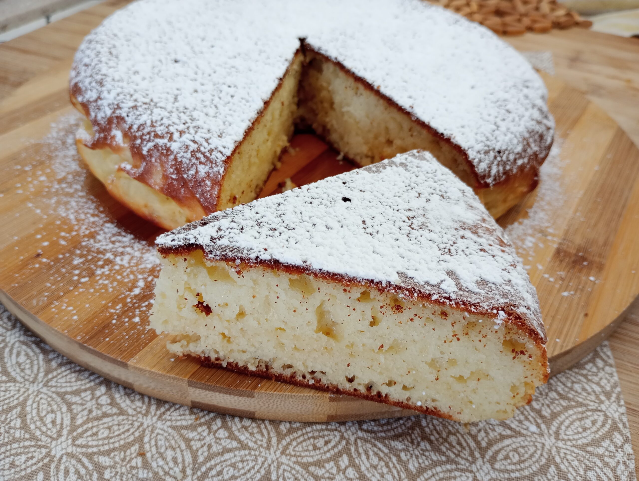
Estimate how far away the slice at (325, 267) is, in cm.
16.6
